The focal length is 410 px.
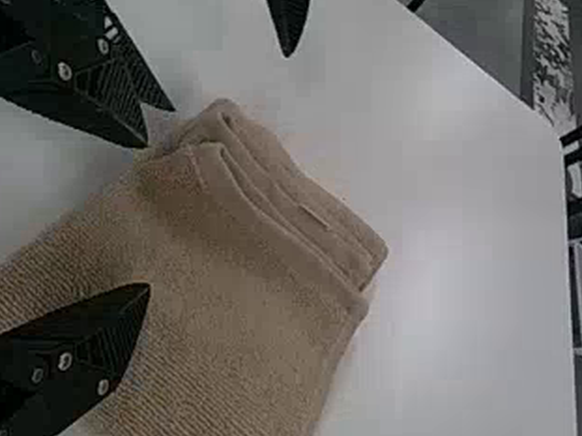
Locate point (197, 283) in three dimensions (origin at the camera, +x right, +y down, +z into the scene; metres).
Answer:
(-0.055, 0.038, 0.239)

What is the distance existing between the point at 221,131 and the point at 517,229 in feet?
1.172

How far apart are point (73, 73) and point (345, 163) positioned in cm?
26.1

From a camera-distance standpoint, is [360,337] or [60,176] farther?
[360,337]

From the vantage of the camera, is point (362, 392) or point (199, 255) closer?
point (199, 255)

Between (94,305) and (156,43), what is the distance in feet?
0.787

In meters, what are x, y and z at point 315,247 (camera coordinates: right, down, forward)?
(0.017, 0.020, 0.278)

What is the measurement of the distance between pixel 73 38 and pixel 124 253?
117 millimetres

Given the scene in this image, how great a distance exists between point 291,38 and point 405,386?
276mm

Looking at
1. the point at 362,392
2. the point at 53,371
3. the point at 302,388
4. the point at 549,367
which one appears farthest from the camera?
the point at 549,367

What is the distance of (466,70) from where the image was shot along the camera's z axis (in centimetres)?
53.8

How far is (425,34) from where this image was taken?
0.527 meters

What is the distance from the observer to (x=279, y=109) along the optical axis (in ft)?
1.192

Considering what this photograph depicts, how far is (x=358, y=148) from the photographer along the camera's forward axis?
389 millimetres

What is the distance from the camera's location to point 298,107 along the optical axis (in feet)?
1.228

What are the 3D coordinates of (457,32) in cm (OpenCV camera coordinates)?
(99.5, -110.8, 239.0)

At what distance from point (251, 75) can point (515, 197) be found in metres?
0.336

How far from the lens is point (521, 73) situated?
8.417 ft

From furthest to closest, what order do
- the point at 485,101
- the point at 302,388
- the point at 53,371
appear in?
the point at 485,101, the point at 302,388, the point at 53,371

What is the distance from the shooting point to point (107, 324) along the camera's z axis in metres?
0.157

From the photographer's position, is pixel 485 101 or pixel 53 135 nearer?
pixel 53 135

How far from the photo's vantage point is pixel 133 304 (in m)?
0.181

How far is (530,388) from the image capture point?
364 millimetres
